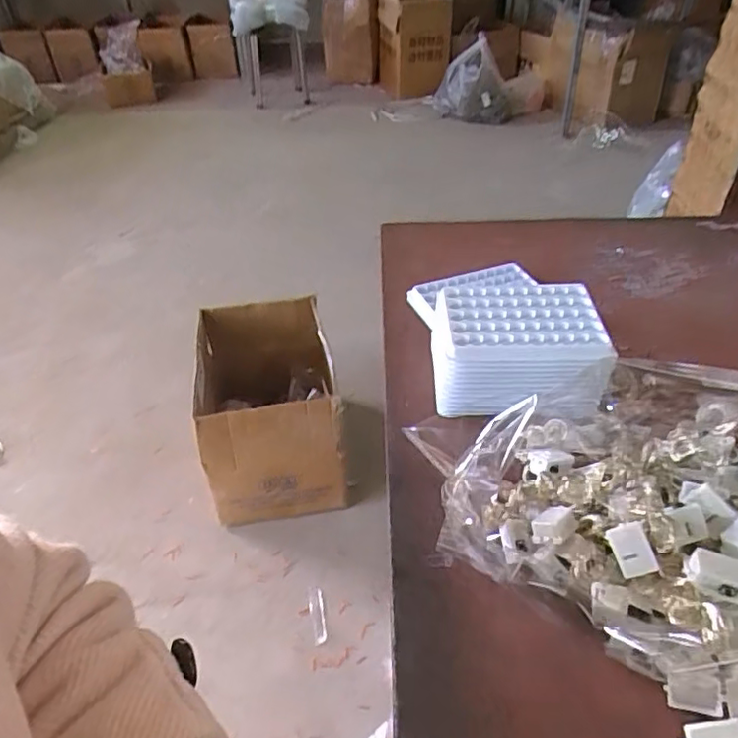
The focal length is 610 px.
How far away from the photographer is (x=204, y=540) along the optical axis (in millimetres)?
1253

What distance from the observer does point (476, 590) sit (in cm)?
37.7

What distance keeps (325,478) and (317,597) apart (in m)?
0.226

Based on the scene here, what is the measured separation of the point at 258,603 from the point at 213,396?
0.590m

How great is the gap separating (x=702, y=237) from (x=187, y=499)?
1091 millimetres

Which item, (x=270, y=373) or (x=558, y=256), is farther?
(x=270, y=373)

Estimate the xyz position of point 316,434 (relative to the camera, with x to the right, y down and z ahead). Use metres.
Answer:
(-0.101, 0.126, 1.160)

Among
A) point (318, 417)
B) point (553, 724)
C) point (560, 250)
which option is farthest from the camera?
point (318, 417)

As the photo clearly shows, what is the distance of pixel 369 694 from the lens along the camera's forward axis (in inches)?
40.15

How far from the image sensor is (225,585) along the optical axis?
118.7cm

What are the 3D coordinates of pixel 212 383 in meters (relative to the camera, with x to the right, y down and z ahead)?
(-0.400, 0.037, 1.549)

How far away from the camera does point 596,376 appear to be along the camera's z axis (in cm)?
45.1

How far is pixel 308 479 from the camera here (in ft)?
3.987

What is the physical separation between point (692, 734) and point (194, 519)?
1136 mm

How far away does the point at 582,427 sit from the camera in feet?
1.440

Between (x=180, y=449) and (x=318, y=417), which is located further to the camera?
(x=180, y=449)

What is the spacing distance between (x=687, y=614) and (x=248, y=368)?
4.198 ft

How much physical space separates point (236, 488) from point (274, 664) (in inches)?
13.12

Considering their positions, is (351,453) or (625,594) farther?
(351,453)

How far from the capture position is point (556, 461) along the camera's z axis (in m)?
0.441

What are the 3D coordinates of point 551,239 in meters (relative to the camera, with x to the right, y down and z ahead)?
(0.230, -0.164, 0.764)

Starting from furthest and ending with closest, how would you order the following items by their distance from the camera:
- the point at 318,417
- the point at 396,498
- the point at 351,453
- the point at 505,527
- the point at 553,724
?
the point at 351,453 > the point at 318,417 > the point at 396,498 > the point at 505,527 > the point at 553,724

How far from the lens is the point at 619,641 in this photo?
0.350m
